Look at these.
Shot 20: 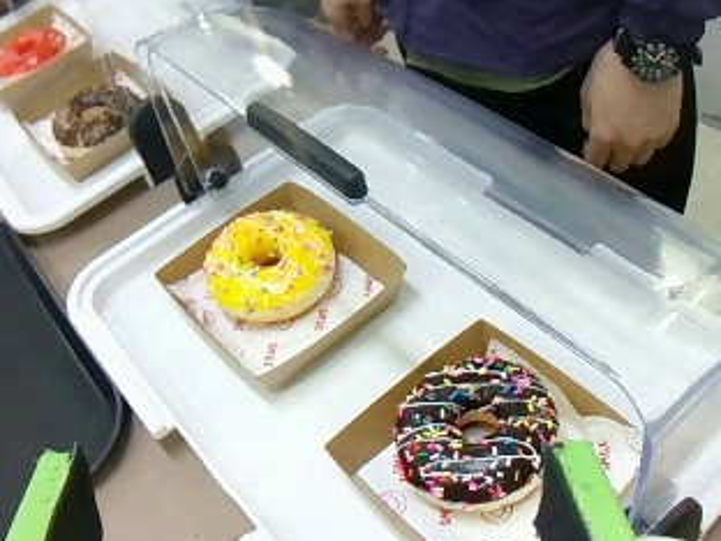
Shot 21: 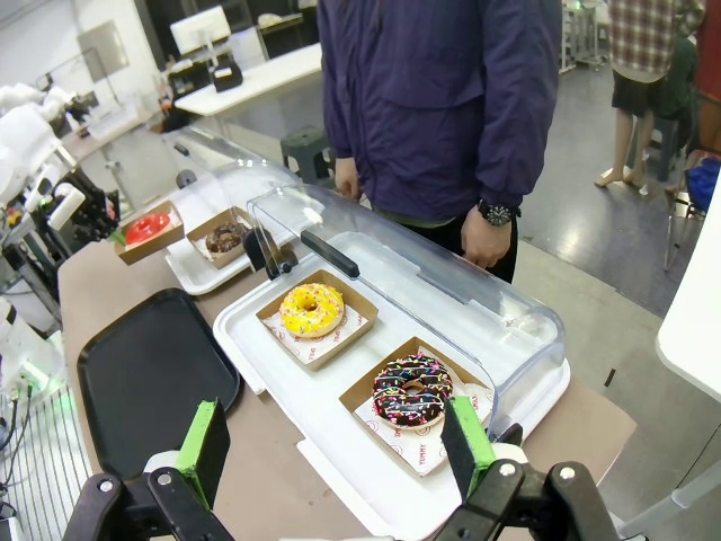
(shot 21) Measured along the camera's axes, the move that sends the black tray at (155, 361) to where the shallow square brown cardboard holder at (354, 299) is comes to 33.3 centimeters to the right, 10.8 centimeters up and 1.2 centimeters back.
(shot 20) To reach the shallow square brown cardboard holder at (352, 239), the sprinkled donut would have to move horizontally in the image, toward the left.
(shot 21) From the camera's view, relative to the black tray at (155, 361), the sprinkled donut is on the right.
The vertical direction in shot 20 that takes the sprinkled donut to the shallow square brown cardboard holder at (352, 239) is up.
